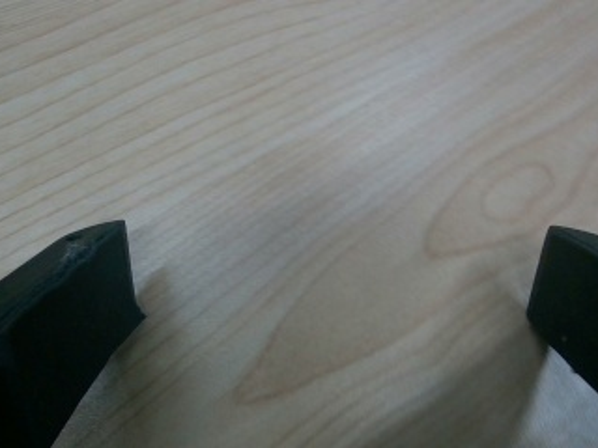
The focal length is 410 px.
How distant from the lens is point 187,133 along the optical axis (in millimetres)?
119

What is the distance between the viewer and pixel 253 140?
11.8 cm

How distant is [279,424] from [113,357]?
0.134ft

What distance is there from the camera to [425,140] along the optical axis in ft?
0.391

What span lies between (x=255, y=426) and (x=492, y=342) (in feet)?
0.189

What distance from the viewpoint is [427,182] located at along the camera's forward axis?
113mm

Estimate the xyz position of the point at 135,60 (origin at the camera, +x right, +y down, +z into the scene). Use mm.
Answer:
(-53, -53, 130)

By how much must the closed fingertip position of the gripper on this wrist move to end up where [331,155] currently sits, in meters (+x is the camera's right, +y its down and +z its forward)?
(0.001, -0.027, 0.003)

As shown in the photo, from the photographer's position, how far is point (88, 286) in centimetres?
7.0

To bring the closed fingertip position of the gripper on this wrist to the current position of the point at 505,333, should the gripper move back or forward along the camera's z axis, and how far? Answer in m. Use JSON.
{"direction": "back", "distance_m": 0.018}

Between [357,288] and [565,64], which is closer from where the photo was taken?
[357,288]

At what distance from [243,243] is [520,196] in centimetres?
7.6

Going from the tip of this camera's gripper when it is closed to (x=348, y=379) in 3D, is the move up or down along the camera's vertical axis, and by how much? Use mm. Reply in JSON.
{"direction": "down", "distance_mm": 28}

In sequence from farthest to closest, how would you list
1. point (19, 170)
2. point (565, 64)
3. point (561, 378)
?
point (565, 64)
point (19, 170)
point (561, 378)

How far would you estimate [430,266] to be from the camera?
10.3 cm

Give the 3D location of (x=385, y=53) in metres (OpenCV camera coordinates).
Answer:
(0.029, -0.056, 0.134)

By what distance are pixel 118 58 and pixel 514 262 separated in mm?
133

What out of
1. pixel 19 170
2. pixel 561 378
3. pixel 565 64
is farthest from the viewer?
pixel 565 64

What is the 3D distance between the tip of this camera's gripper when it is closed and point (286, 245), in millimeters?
15

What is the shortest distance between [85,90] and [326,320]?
10.1 cm

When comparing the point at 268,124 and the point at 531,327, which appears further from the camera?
the point at 268,124

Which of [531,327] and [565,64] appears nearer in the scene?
[531,327]

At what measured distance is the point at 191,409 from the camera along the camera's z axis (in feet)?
0.288

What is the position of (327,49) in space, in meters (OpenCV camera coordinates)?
(0.010, -0.058, 0.134)

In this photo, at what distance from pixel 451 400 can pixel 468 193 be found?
0.054 metres

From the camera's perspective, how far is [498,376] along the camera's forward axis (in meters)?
0.092

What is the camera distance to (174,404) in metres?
0.088
